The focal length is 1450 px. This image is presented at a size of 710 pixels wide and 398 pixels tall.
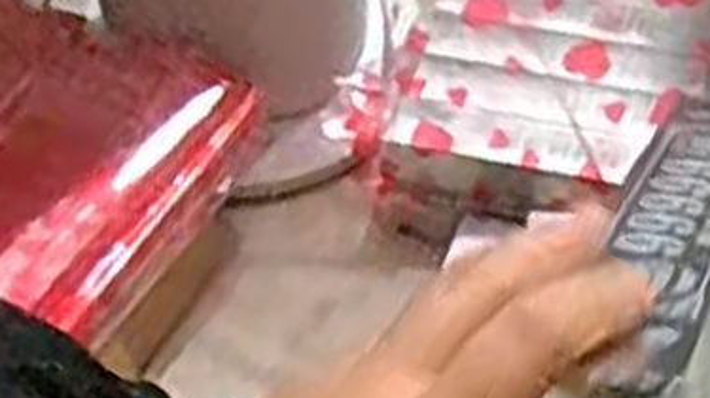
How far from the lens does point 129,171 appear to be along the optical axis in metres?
0.939

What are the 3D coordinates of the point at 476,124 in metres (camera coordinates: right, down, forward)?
(0.080, -0.049, 0.953)

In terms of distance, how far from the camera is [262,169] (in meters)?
1.027

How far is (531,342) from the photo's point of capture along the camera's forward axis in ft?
1.061

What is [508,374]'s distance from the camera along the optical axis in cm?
32.3

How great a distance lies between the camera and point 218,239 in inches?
40.50

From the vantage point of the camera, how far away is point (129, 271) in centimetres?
89.0

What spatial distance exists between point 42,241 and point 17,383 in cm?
45.7

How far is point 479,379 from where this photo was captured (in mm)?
322

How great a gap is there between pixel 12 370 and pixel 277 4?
588 millimetres

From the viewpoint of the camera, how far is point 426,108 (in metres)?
0.965

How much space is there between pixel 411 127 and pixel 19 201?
0.844 feet

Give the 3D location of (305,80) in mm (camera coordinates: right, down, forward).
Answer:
(-34, -83, 1033)

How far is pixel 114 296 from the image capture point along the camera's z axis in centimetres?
89.6

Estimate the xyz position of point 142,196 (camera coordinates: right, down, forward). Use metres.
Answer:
(-0.132, -0.001, 0.922)
